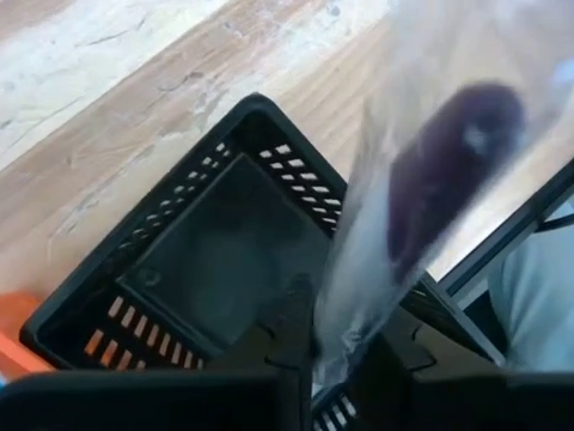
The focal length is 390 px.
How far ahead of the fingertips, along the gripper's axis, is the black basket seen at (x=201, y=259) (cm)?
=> 7
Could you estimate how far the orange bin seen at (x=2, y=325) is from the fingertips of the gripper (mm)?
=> 105
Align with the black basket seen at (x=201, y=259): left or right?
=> left
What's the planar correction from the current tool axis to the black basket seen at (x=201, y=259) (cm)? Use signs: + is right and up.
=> (-5, -3)
